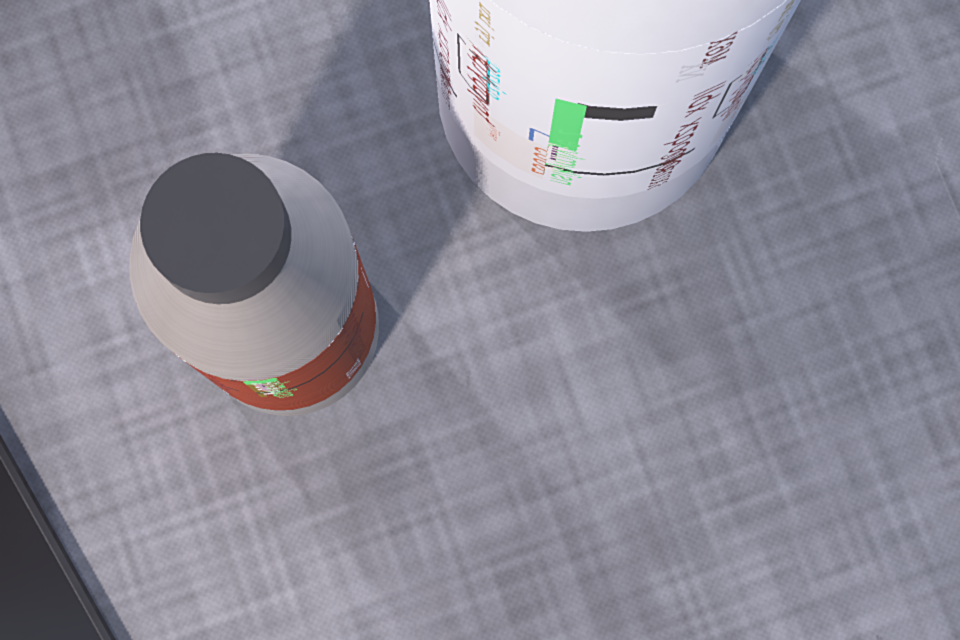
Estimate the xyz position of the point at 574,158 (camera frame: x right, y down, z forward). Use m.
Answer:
(0.023, -0.040, 0.378)

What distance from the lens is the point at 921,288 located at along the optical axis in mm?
451

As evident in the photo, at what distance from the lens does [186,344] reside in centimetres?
34.9

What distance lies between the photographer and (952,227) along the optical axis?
45.4cm

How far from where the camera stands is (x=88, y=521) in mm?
439

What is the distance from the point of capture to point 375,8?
46.5 cm

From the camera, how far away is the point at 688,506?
44.0cm

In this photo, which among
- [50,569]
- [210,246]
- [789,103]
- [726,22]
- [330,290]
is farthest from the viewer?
[789,103]

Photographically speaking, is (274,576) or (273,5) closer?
(274,576)

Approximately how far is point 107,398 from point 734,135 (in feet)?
0.659

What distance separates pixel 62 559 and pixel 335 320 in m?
0.131

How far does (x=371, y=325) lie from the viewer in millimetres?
421

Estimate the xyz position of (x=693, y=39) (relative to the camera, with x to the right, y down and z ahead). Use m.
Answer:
(0.041, -0.054, 0.297)

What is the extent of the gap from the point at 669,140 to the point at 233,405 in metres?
0.156

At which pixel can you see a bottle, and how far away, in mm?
(255, 281), 319 mm

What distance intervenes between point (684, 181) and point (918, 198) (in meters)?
0.077

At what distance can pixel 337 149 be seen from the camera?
1.503 feet

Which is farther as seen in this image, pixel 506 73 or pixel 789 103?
pixel 789 103
